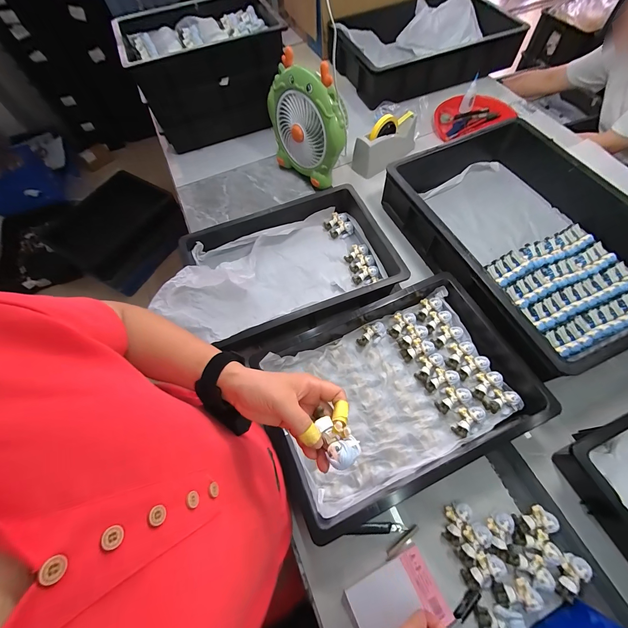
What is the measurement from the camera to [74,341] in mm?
226

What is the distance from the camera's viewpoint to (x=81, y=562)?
5.95 inches

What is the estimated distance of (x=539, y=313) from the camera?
0.600 metres

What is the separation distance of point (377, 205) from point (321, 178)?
0.190 m

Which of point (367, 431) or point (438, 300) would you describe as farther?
point (438, 300)

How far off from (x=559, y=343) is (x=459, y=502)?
36.7cm

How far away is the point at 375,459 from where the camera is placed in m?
0.495

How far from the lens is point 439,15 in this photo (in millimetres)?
1073

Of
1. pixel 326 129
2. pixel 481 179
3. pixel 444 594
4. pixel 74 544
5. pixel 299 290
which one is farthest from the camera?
pixel 481 179

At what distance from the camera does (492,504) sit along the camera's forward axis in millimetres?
480

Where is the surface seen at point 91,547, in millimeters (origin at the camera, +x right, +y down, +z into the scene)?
(-122, 128, 157)

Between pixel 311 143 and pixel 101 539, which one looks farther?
pixel 311 143

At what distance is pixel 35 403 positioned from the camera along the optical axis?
0.175m

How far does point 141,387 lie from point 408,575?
488 millimetres

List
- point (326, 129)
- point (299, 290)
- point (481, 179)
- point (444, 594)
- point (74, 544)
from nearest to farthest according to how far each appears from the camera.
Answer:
point (74, 544)
point (444, 594)
point (299, 290)
point (326, 129)
point (481, 179)

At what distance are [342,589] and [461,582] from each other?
184 mm

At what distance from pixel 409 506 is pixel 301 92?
989 millimetres

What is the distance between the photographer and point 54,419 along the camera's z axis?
176mm

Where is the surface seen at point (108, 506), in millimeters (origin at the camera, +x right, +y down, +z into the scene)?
(-124, 116, 172)

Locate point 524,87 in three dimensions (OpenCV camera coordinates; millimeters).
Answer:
(807, -870, 1093)

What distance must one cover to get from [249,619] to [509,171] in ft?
3.520

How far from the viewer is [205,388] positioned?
12.27 inches

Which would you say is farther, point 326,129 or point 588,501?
point 326,129
